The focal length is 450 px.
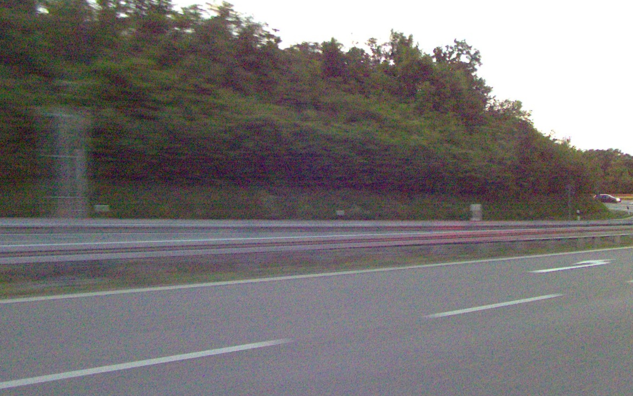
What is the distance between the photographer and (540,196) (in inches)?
1601

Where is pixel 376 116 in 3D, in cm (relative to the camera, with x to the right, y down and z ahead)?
(455, -589, 3398)

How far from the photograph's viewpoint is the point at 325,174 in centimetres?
2719

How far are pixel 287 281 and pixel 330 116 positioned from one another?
24376 mm

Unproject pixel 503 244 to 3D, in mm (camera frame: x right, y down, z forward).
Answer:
(6836, 1625, 16356)

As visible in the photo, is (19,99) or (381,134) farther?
(381,134)

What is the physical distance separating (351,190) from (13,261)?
73.5 feet

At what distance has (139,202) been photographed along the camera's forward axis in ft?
68.5

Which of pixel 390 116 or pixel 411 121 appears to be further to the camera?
pixel 411 121

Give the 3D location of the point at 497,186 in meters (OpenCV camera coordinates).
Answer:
(15.01, -0.89, 37.16)

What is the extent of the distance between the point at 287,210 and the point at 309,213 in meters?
1.40

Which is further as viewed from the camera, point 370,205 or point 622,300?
point 370,205

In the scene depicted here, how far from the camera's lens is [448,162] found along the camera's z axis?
33.3 metres

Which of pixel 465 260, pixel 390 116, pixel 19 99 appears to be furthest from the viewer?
pixel 390 116

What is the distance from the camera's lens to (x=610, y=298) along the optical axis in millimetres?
7647

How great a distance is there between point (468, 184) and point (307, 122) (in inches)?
577

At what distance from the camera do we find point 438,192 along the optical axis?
32.5 meters

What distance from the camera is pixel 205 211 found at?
72.4 feet

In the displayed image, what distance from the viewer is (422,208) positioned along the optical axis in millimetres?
30421

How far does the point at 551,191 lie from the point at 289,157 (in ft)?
94.8

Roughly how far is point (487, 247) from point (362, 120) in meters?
19.4

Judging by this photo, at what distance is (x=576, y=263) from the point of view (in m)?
12.5

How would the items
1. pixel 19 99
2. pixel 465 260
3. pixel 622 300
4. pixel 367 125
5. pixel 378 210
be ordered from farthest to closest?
pixel 367 125 → pixel 378 210 → pixel 19 99 → pixel 465 260 → pixel 622 300
